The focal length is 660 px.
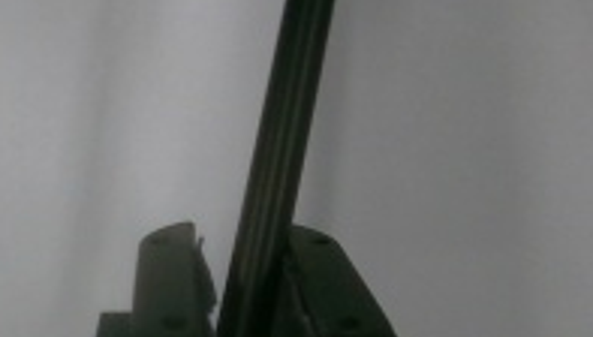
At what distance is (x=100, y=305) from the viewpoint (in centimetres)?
14.2

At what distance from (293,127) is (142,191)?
0.236ft

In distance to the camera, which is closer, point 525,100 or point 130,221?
point 130,221

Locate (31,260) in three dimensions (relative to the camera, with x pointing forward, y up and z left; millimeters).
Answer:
(142, -21, 61)

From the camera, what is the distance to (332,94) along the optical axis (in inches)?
6.56

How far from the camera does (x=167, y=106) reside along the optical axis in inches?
6.24

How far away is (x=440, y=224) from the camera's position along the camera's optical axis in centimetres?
16.2

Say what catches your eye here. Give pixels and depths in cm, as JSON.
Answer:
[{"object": "stick", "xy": [287, 103], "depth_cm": 8.9}]

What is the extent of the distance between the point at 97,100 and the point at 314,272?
0.089 m

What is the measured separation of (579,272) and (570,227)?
0.035 ft

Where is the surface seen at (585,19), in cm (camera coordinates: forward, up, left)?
(18.4, 3.6, -7.0)

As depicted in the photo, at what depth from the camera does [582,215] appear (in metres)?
0.169

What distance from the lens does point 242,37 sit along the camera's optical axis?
0.548 ft

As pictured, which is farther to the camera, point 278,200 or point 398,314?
point 398,314

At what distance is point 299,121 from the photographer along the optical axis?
0.294 feet

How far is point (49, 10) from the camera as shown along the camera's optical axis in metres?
0.160

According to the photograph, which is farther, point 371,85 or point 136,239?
point 371,85

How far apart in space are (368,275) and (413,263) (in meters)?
0.011
